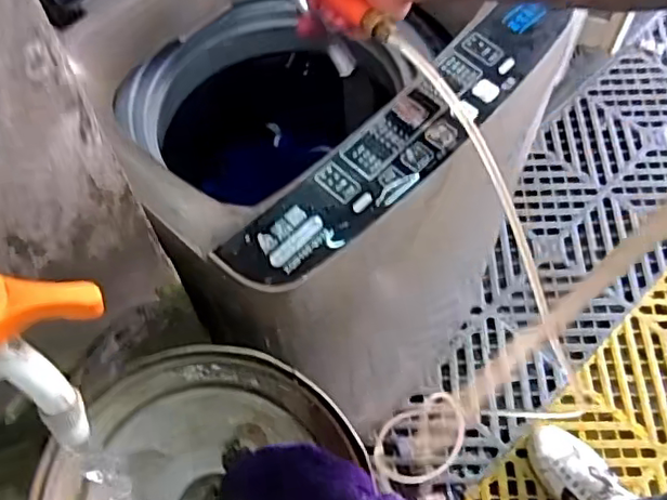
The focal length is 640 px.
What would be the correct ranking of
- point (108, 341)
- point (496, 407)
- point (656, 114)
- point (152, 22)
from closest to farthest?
point (108, 341) → point (152, 22) → point (496, 407) → point (656, 114)

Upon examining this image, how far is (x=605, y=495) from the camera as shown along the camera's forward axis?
1.066 metres

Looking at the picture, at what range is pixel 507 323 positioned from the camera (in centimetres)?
131.0

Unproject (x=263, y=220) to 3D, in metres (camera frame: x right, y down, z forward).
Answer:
(-0.058, -0.024, 0.522)

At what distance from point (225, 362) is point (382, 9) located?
0.334 metres

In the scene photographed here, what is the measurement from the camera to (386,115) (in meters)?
0.575

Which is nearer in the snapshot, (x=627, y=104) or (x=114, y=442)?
(x=114, y=442)

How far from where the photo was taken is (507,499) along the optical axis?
45.32 inches

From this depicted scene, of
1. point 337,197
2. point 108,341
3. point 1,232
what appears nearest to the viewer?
point 1,232

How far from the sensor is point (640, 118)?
1.589 metres

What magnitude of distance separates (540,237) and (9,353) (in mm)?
1292

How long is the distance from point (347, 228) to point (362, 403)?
2.486 ft

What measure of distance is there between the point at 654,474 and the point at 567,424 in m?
0.166

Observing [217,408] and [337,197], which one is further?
[337,197]

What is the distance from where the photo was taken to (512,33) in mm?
619

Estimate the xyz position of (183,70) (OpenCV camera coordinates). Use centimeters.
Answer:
(-18.7, -22.1, 79.4)

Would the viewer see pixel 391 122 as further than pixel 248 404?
Yes

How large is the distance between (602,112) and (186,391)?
1.419 meters

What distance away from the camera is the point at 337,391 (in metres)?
1.216

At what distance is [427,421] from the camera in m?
1.196

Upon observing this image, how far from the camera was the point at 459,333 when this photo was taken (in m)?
1.298

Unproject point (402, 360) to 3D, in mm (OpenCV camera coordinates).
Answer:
(134, 222, 1266)

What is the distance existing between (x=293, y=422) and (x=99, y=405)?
146 mm
